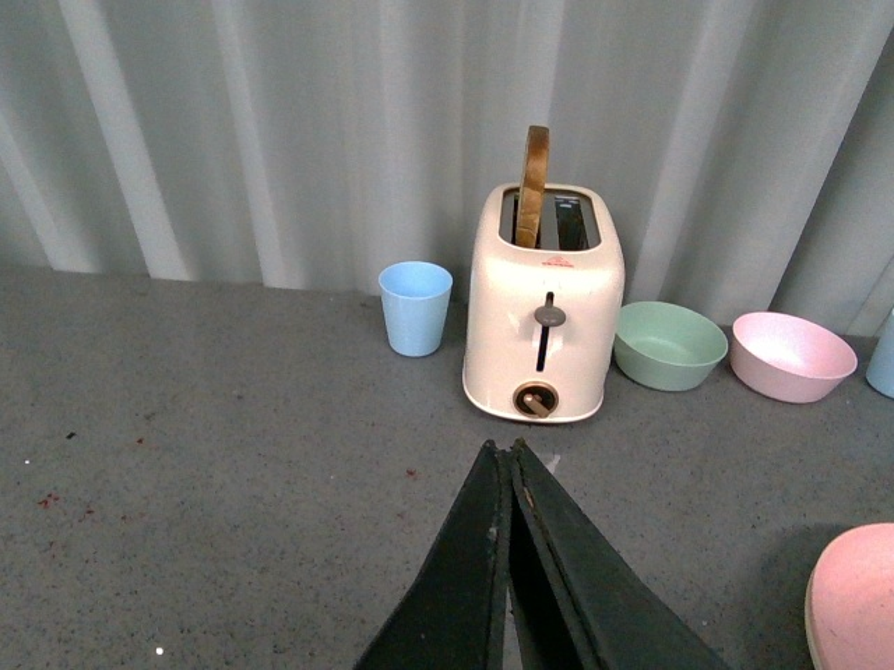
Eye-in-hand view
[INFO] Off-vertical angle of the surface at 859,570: 47°
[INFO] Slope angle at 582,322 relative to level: 86°
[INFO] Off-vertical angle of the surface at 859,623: 75°
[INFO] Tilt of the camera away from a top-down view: 57°
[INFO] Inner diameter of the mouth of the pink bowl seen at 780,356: 5 in
